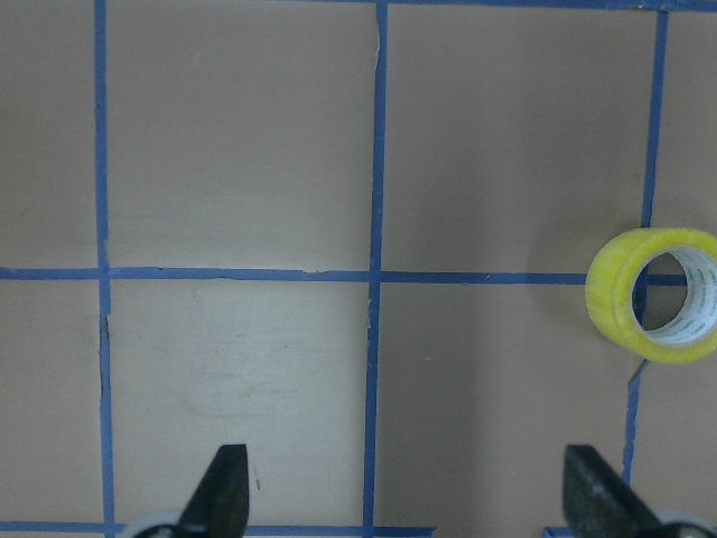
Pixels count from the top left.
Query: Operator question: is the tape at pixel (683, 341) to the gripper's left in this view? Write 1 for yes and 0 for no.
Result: 0
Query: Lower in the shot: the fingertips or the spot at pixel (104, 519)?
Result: The spot at pixel (104, 519).
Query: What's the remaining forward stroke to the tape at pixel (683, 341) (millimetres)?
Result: 265 mm.
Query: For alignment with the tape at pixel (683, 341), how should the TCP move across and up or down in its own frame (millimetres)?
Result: Right: 254 mm and down: 29 mm.
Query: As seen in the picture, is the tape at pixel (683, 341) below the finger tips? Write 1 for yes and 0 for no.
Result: 0.
